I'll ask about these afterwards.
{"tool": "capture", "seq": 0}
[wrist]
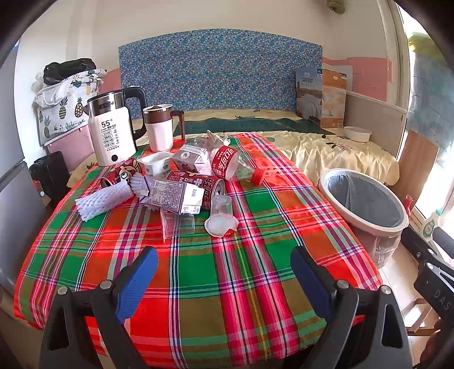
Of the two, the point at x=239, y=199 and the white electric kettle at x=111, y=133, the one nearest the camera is the point at x=239, y=199.
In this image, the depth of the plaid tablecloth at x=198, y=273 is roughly 7.1 in.
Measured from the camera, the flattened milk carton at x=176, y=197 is 7.6 in away.
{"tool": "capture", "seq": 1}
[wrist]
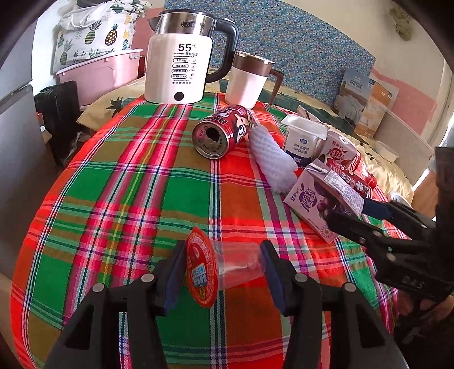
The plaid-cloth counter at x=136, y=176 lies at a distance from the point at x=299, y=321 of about 7.0 in.
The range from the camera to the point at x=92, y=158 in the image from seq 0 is 26.7 in.
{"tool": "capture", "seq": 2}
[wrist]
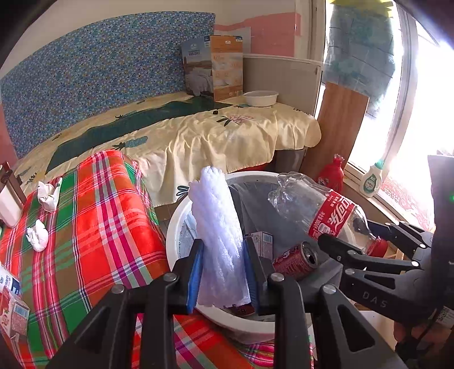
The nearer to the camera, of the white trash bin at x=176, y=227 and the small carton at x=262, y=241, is the white trash bin.
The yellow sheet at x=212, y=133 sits 24.0 in from the camera.
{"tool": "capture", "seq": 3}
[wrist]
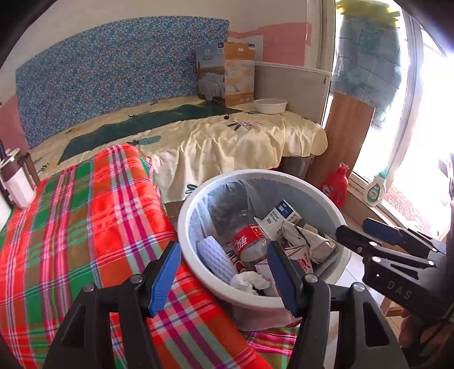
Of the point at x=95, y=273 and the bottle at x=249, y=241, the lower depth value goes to the point at x=95, y=273.
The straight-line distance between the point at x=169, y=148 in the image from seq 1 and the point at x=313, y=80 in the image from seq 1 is 63.5 in.
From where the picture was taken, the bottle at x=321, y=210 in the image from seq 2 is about 6.2 in away.
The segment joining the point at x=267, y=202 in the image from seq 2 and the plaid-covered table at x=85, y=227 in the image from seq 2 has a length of 11.9 in.
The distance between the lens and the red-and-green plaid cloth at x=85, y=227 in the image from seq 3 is 7.7 in.
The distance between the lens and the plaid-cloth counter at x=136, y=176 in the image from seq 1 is 6.4 in.
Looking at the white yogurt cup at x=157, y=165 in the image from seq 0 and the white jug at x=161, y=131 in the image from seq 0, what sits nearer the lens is the white yogurt cup.
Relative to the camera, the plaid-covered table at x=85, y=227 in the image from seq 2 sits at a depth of 7.5 in.
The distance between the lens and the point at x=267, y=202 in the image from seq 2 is 12.0 in.
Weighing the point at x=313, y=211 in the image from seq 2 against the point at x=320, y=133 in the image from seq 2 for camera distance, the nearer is the point at x=313, y=211 in the image from seq 2.
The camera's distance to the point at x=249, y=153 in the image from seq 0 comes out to 17.7 in.
